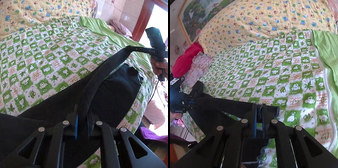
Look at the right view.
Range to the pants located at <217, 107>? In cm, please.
18.1 cm.
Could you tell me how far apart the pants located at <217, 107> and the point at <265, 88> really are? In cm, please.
16.0 cm.
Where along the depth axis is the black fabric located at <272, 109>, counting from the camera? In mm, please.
139 mm.
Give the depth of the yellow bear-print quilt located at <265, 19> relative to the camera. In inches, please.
15.3 in.
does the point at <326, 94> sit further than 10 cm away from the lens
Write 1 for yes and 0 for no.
1
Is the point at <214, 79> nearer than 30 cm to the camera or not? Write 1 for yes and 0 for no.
0
